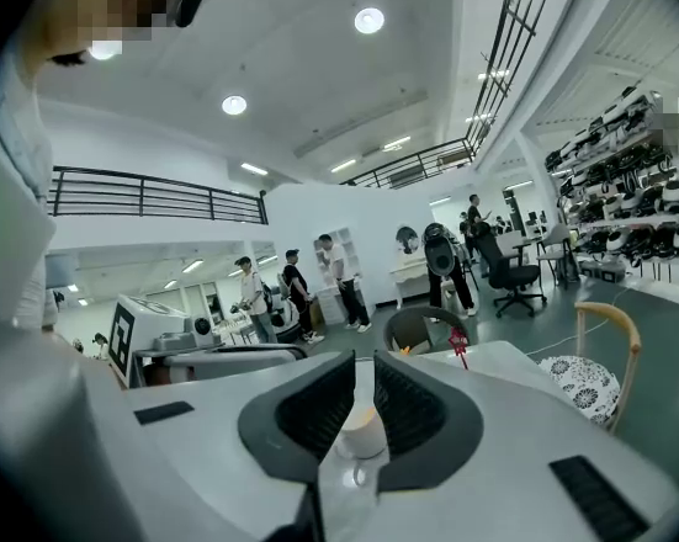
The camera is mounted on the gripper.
Operator: Find the distance between the spot at pixel 360,99 and the spot at pixel 418,262. I need it in metres. A rough figure will do. Return JSON.
Robot: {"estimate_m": 5.2}
Operator: Range to the spot at pixel 372,213? I need it in metres. A rough figure will do. Return JSON.
Robot: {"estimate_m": 3.6}
Operator: What's the z-distance of the spot at pixel 419,250 from the camera? I need it in metres. A rough figure will do. Return JSON.
Robot: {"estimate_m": 3.3}
Operator: Along the viewing direction, how far away is the spot at pixel 360,99? I need it in metres. A rough figure will do. Return JSON.
Robot: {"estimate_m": 4.2}
Operator: How far is the spot at pixel 424,262 from me, looking through this camera? I need it in metres. A rough figure will do. Return JSON.
Robot: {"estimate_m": 3.1}
